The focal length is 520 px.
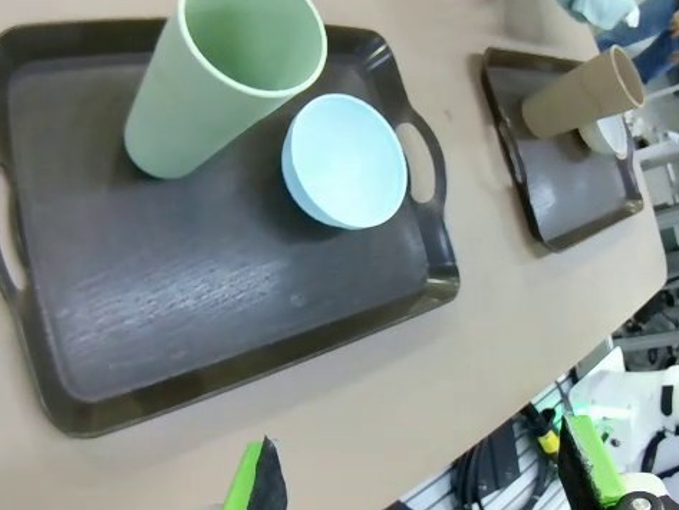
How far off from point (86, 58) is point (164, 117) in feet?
0.433

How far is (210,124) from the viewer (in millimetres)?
276

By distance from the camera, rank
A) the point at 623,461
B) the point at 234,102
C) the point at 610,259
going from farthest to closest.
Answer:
1. the point at 623,461
2. the point at 610,259
3. the point at 234,102

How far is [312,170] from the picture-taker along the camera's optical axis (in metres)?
0.385

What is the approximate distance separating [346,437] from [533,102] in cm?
50.0

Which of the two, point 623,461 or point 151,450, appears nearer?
point 151,450

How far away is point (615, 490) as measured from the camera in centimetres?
9.0

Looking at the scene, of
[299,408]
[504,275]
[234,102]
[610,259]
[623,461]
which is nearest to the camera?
[234,102]

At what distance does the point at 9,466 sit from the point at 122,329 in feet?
0.413

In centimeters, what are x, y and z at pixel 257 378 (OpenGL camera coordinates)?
(-5.9, -8.7, -36.1)

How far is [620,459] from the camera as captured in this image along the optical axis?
86.0 cm

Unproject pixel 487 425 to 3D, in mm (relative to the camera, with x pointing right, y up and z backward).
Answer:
(157, -186, -529)

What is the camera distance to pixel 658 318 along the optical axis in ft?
7.251

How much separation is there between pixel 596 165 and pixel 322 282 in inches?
23.06

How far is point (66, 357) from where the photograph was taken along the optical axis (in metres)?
0.311

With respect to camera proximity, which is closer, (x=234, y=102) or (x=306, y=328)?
(x=234, y=102)

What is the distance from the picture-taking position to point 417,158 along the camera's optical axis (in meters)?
0.536

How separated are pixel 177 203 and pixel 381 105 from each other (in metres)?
0.241

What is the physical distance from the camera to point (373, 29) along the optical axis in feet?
1.762

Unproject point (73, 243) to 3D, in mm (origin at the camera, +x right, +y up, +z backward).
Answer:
(-182, 7, -327)

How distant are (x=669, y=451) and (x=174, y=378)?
2.301m

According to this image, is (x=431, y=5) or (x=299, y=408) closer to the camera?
(x=299, y=408)

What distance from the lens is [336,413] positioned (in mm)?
427
